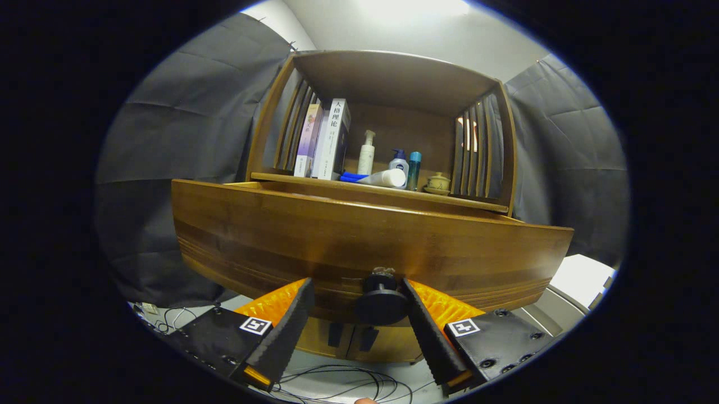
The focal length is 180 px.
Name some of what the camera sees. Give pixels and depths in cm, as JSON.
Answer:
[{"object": "drawer", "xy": [359, 241], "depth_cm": 13.1}]

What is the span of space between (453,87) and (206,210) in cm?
65.1

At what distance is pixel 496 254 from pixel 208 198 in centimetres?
27.8

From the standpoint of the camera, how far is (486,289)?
0.14 m

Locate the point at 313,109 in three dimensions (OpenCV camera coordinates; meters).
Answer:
(-0.142, -0.318, 0.427)

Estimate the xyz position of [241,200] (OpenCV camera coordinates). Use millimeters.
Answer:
(-103, -9, 130)

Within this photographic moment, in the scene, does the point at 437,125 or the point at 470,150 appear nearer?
the point at 470,150

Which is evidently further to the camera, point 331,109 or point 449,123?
point 449,123

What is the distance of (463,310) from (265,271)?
160 millimetres

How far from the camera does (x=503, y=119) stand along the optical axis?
29.4cm

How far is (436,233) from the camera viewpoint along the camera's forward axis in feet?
0.42

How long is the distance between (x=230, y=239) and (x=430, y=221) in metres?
0.17

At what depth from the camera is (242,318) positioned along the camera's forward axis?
62mm

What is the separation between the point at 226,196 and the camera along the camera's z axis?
130mm

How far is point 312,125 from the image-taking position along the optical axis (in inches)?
17.00

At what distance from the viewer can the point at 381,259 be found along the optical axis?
13.4 centimetres

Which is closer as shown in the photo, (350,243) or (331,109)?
(350,243)

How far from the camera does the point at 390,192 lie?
1.036ft
